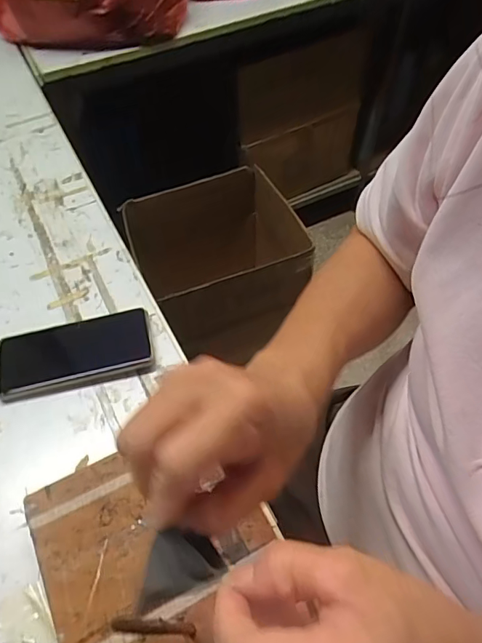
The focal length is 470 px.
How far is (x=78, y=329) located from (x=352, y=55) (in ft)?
3.694

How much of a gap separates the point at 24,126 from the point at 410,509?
0.772m

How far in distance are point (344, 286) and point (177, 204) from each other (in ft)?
2.851

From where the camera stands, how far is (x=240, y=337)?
115.1 cm

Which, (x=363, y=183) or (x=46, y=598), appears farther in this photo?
(x=363, y=183)

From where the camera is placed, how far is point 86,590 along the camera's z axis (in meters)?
0.357

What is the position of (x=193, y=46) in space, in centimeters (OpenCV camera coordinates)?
(-9.8, -55.8, 93.8)

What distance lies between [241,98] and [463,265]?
43.32 inches

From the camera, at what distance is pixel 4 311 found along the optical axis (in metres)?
0.534

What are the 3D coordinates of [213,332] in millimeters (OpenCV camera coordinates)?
(-65, 26, 1087)

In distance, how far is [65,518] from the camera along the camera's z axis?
0.387m

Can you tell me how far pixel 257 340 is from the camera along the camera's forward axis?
1.198 metres

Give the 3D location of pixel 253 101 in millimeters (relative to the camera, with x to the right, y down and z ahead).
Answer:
(32, -580, 1227)

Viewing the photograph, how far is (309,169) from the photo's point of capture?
1.454 m

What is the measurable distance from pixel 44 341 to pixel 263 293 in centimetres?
61.9

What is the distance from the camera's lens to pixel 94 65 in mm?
867

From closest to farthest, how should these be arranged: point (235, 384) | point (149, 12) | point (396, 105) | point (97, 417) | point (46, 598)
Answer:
point (235, 384), point (46, 598), point (97, 417), point (149, 12), point (396, 105)

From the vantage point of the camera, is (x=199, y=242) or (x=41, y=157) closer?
(x=41, y=157)

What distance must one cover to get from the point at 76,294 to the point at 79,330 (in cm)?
6.1

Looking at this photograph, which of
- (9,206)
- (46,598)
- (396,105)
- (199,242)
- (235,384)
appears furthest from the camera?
(396,105)

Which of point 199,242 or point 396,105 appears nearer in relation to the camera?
point 199,242

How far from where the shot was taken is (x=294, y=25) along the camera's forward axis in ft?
3.458

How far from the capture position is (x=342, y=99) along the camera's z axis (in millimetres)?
1324
